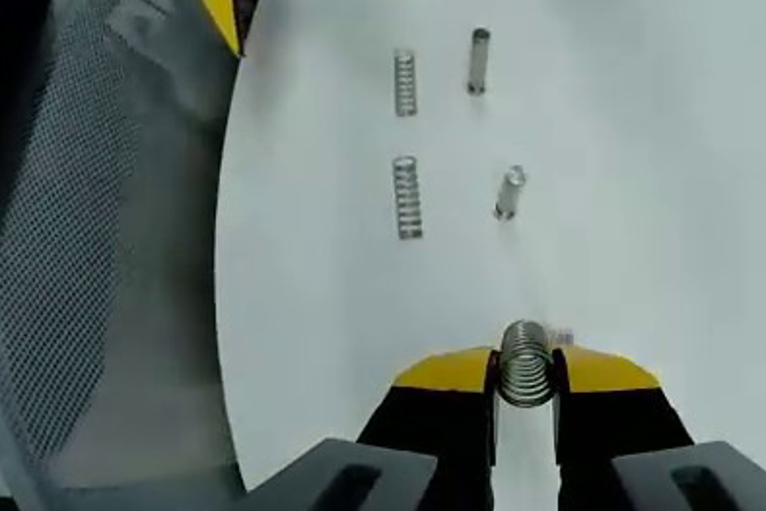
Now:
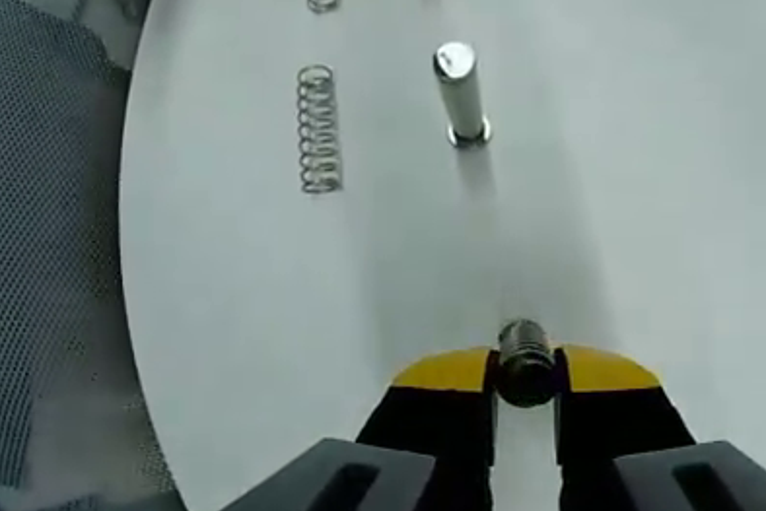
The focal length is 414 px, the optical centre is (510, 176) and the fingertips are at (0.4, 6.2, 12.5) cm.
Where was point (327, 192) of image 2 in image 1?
[413, 240]
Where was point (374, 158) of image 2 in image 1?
[444, 222]
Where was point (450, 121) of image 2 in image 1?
[495, 201]
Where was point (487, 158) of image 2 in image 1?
[515, 228]
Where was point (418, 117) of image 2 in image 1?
[474, 198]
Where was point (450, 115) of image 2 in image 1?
[498, 198]
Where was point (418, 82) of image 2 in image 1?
[473, 175]
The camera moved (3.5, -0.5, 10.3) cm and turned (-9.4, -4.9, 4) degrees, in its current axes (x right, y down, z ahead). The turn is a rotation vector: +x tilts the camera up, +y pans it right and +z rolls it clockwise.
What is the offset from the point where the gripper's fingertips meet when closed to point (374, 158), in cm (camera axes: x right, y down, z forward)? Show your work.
In image 1: (444, 222)
Lens distortion: small
With the camera's turn undone = (444, 222) rotated by (9.4, 4.9, -4) degrees = (481, 157)
Parallax in x = 481 - 374 = 107 px
Pixels from centre = 481 - 510 = -29 px
Depth = (focal length · move right - pixels from centre · move ahead) / parallax = (414 · 3.5 - (-29) · 10.3) / 107 = (1449 - (-298.7)) / 107 = 1747.7 / 107 = 16.3 cm
Right of the camera ≈ -5.6 cm
Down from the camera ≈ -0.7 cm
From the fingertips = (right, down, depth) - fingertips = (-5.6, -0.7, 16.3) - (0.4, 6.2, 12.5) = (-6.0, -6.9, 3.8) cm
Between the fingers? no
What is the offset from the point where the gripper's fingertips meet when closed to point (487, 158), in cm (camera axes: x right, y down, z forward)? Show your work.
In image 1: (515, 228)
Lens distortion: small
With the camera's turn undone = (515, 228) rotated by (9.4, 4.9, -4) degrees = (552, 158)
Parallax in x = 552 - 487 = 65 px
Pixels from centre = 552 - 510 = 42 px
Depth = (focal length · move right - pixels from centre · move ahead) / parallax = (414 · 3.5 - 42 · 10.3) / 65 = (1449 - 432.6) / 65 = 1016.4 / 65 = 15.6 cm
Right of the camera = (x - centre x) · depth / focal length = (487 - 510) · 15.6 / 414 = -0.9 cm
Down from the camera = (y - centre y) · depth / focal length = (158 - 176) · 15.6 / 414 = -0.7 cm
From the fingertips = (right, down, depth) - fingertips = (-0.9, -0.7, 15.6) - (0.4, 6.2, 12.5) = (-1.3, -6.9, 3.1) cm
Between the fingers? no
